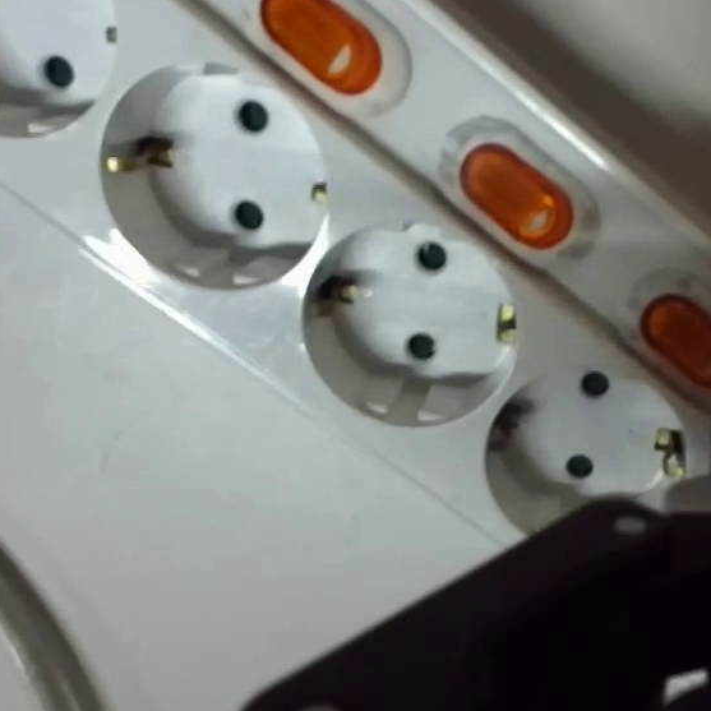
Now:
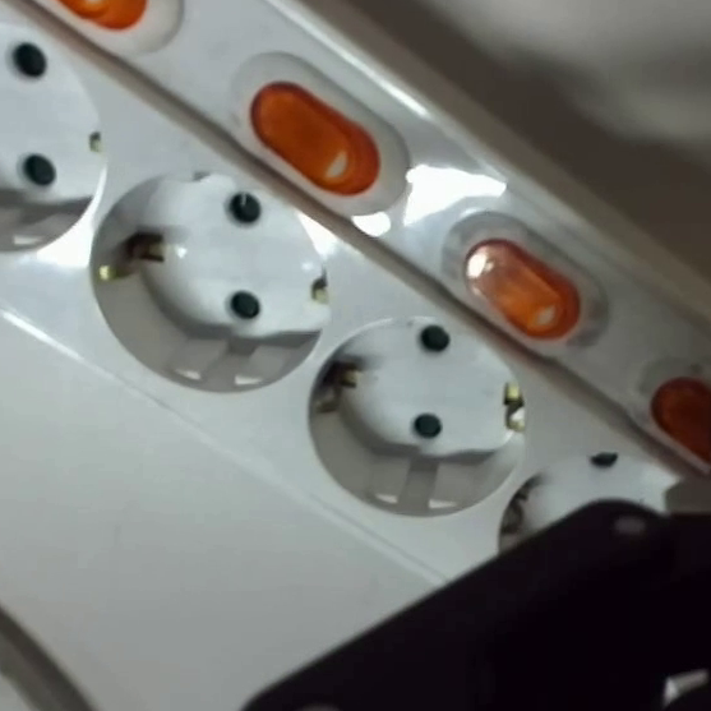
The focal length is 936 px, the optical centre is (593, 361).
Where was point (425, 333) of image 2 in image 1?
[422, 251]
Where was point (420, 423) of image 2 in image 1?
[414, 343]
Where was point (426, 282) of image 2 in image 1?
[423, 185]
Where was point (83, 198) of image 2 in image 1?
[97, 96]
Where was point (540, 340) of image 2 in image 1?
[532, 249]
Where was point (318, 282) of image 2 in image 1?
[319, 186]
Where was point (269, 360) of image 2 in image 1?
[270, 267]
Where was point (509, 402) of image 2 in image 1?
[502, 323]
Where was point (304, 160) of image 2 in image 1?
[310, 57]
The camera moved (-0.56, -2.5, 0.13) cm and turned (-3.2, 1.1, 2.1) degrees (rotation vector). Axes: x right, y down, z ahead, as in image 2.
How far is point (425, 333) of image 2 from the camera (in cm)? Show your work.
Same point in image 1: (422, 251)
Lens distortion: small
With the camera's turn undone = (422, 251) rotated by (3.2, -1.1, -2.1) degrees = (397, 204)
Shift in y = 204 − 333 = -129 px
Pixels from centre = 204 − 361 = -157 px
Depth = (focal length × move down − pixels from centre × move ahead) ÷ shift = (936 × (-2.5) − (-157) × 0.13) ÷ (-129) = (-2340 − (-20.41)) ÷ (-129) = -2319.59 ÷ (-129) = 18.0 cm
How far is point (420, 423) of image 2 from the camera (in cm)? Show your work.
Same point in image 1: (414, 343)
Lens distortion: small
With the camera's turn undone = (414, 343) rotated by (3.2, -1.1, -2.1) degrees = (393, 297)
Shift in y = 297 − 423 = -126 px
Pixels from centre = 297 − 361 = -64 px
Depth = (focal length × move down − pixels from centre × move ahead) ÷ shift = (936 × (-2.5) − (-64) × 0.13) ÷ (-126) = (-2340 − (-8.32)) ÷ (-126) = -2331.68 ÷ (-126) = 18.5 cm
